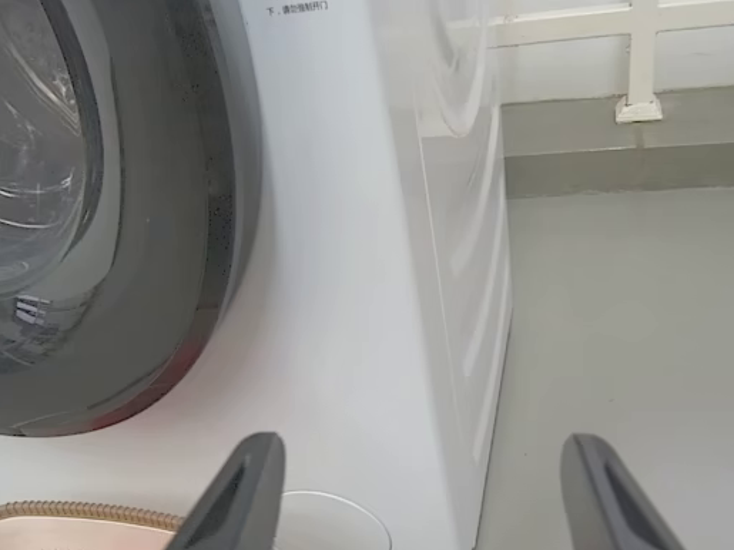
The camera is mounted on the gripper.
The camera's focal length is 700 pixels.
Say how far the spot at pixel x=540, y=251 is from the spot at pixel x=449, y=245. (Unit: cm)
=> ~61.2 centimeters
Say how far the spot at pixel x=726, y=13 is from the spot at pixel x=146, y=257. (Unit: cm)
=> ~108.4 centimeters
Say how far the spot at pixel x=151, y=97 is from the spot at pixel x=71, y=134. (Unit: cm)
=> ~11.7 centimeters
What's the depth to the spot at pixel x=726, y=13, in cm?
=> ~114.7 centimeters
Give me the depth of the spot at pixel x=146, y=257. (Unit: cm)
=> ~40.9 centimeters
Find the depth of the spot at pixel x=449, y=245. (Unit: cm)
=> ~49.6 centimeters
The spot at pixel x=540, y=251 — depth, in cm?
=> ~107.2 centimeters
